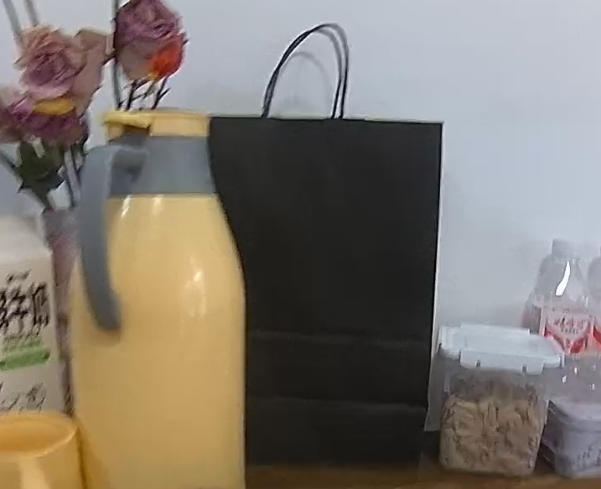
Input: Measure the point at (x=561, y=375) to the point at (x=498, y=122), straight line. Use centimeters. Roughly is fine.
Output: 29 centimeters
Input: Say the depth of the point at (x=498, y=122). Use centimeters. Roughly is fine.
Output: 67 centimeters
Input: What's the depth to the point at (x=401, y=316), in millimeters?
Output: 567 millimeters
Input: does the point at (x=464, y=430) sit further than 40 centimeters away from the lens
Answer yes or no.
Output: Yes
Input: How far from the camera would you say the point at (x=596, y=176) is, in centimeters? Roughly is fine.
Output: 67 centimeters
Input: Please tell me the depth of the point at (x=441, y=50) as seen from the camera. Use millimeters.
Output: 663 millimeters
